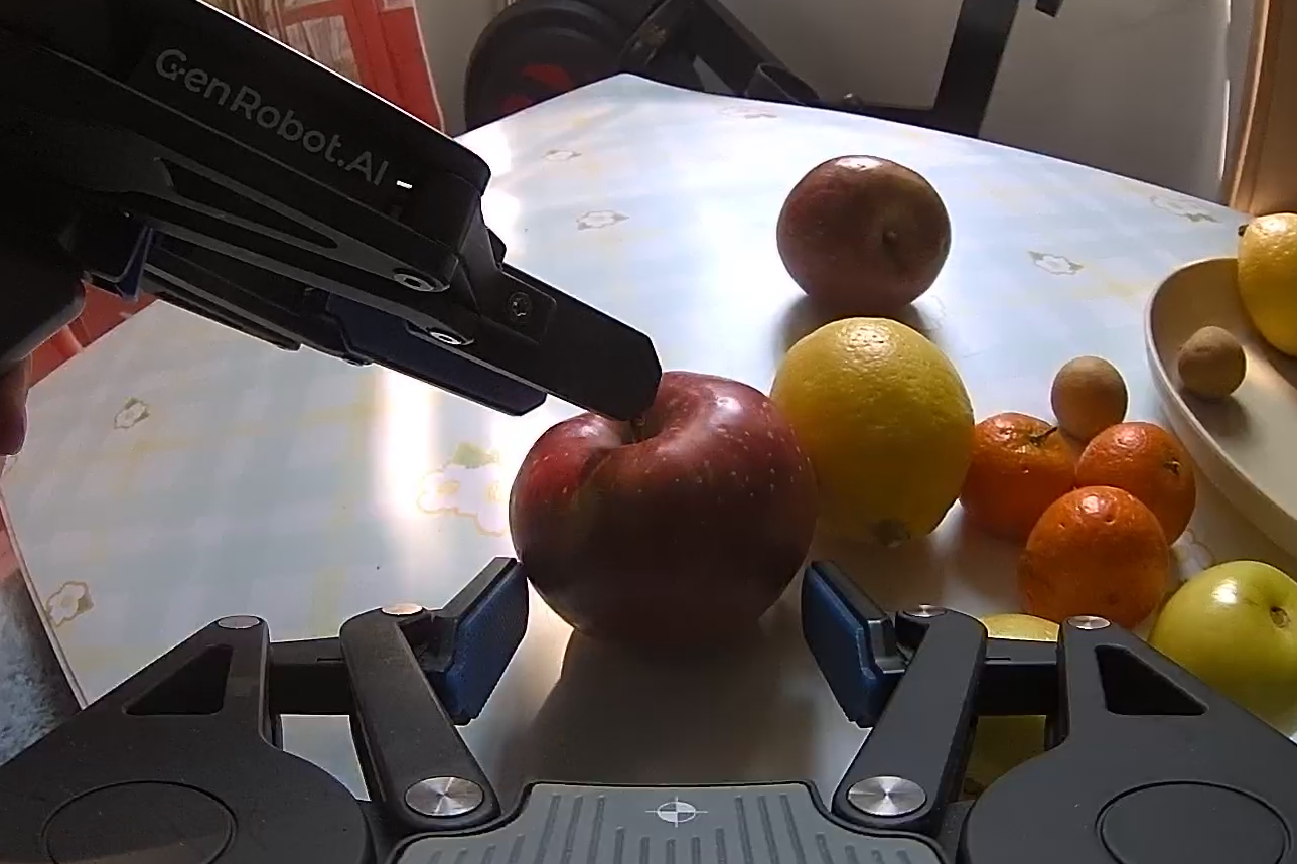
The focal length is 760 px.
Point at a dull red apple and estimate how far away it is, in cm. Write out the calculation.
Pixel: (862, 229)
Endpoints: (804, 174), (920, 295)
Apparent size = √((920 − 804)² + (295 − 174)²) = 168 px
Real size ≈ 6.2 cm
Depth = focal length × real size / apparent size = 760 × 6.2 / 168 = 28.0 cm
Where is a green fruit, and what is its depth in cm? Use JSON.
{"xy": [1242, 637], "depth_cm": 11.6}
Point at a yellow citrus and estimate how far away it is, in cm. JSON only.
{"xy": [873, 425], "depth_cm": 17.3}
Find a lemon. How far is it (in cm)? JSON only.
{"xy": [1296, 286], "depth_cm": 21.3}
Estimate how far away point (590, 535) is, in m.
0.125
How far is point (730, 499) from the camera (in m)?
0.125
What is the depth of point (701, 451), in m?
0.127
